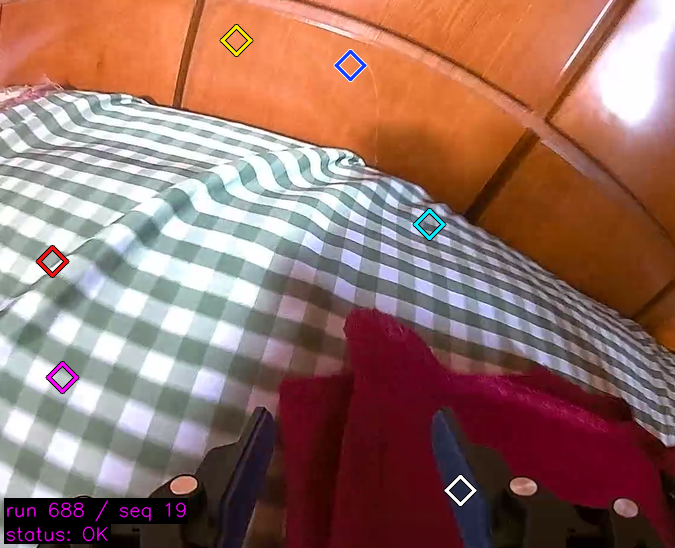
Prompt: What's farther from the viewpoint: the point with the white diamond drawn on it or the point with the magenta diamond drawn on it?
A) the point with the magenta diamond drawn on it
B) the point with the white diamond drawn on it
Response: A) the point with the magenta diamond drawn on it

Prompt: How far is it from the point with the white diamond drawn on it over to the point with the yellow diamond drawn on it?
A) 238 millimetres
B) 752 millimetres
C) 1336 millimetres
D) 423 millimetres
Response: D) 423 millimetres

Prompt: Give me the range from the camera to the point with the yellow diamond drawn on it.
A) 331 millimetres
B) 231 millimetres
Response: A) 331 millimetres

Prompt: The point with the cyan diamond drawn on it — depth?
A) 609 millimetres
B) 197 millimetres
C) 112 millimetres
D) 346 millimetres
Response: D) 346 millimetres

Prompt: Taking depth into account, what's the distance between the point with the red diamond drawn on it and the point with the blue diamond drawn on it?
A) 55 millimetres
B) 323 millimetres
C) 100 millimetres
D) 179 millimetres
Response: B) 323 millimetres

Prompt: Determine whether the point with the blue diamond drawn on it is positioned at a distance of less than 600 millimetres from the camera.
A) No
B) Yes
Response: B) Yes

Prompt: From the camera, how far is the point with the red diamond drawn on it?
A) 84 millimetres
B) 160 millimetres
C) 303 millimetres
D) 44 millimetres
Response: B) 160 millimetres

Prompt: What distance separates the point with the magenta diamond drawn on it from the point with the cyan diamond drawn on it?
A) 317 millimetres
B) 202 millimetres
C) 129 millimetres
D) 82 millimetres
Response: A) 317 millimetres

